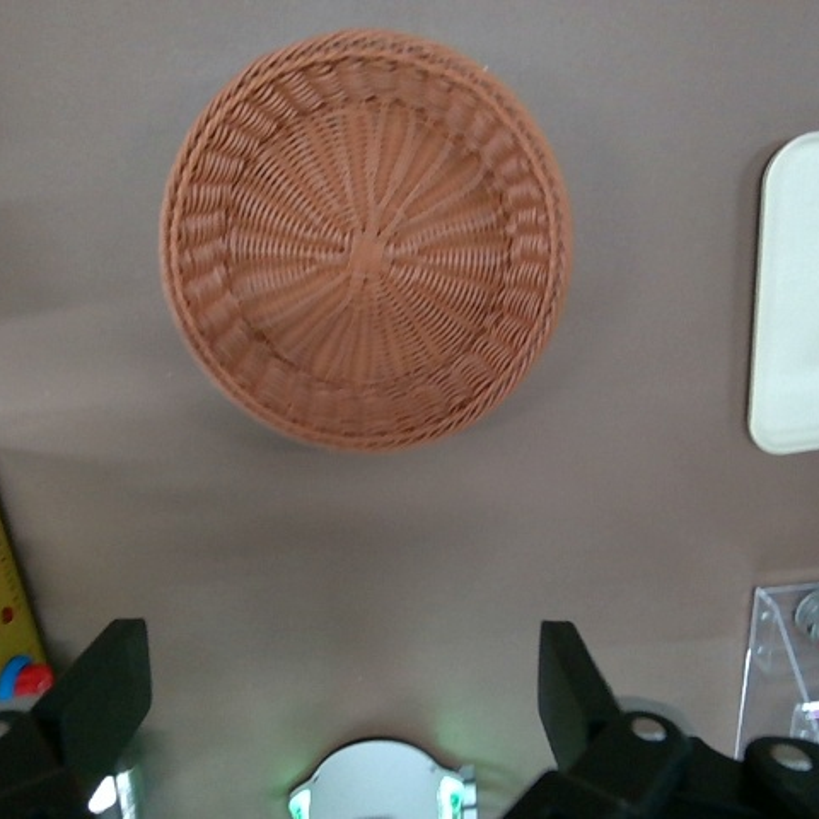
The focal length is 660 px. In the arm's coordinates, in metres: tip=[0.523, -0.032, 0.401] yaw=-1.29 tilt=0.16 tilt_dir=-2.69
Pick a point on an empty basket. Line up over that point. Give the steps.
Empty basket: at (365, 261)
Spot straight below the gripper: (367, 331)
Offset right in the picture ≈ 0.000 m
Offset up in the picture ≈ 0.055 m
Picture right, in the arm's axes = (cos(yaw), sin(yaw)) = (cos(-1.29), sin(-1.29)) = (0.277, -0.961)
Picture up, in the arm's axes = (-sin(yaw), cos(yaw)) = (0.961, 0.277)
Move = offset right × picture right + offset up × picture up = 0.000 × (0.277, -0.961) + 0.055 × (0.961, 0.277) = (0.053, 0.015) m
Goal = tip + move = (0.523, -0.032) + (0.053, 0.015) = (0.576, -0.017) m
Distance to move = √(0.053² + 0.015²) = 0.055 m
Lined up already (within 0.02 m)? 0.055 ≥ 0.02, so no
